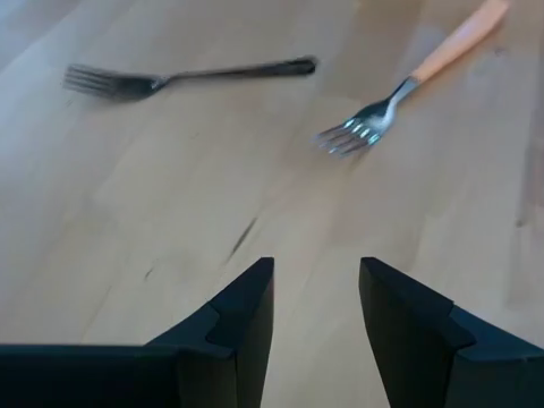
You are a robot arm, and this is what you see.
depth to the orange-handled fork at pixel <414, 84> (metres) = 0.25
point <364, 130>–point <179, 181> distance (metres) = 0.12
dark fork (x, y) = <188, 77>
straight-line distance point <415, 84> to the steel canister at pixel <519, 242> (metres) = Steel canister not found
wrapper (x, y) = Can't see any wrapper
